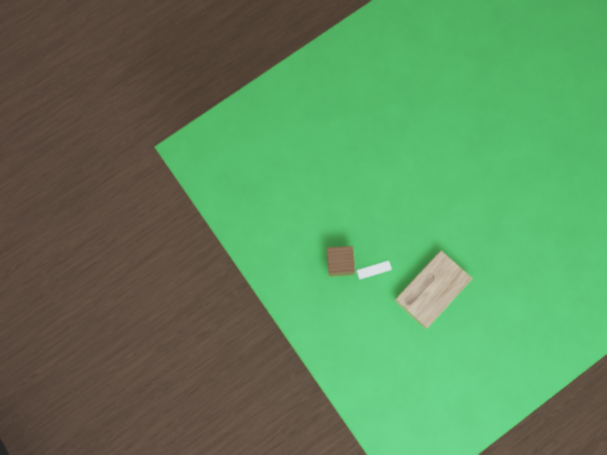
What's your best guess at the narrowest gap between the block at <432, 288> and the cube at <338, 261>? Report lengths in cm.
9

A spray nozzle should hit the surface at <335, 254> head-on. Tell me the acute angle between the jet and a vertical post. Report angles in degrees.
0

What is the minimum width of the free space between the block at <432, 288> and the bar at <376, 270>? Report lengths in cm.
4

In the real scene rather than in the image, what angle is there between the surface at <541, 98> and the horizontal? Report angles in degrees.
0

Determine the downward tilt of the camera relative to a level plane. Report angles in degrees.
78

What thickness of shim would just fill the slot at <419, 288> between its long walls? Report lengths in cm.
2

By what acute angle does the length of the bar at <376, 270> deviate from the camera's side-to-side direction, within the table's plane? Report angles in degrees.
16

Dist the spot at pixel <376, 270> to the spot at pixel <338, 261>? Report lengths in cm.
9

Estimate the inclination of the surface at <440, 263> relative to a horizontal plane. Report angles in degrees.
0

